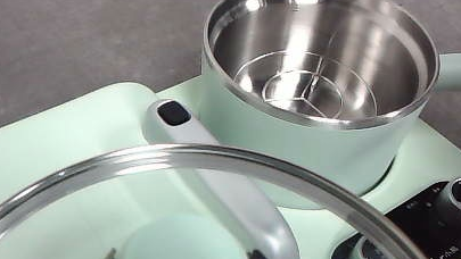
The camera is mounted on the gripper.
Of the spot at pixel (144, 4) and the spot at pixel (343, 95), the spot at pixel (144, 4) is lower.
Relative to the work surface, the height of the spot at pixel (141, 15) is zero centimetres.
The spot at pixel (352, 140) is thirteen centimetres above the work surface.
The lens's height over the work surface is thirty-six centimetres.
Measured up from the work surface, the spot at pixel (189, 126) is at thirteen centimetres.
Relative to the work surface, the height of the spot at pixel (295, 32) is eleven centimetres.
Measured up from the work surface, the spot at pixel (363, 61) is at ten centimetres.
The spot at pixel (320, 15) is twelve centimetres above the work surface.
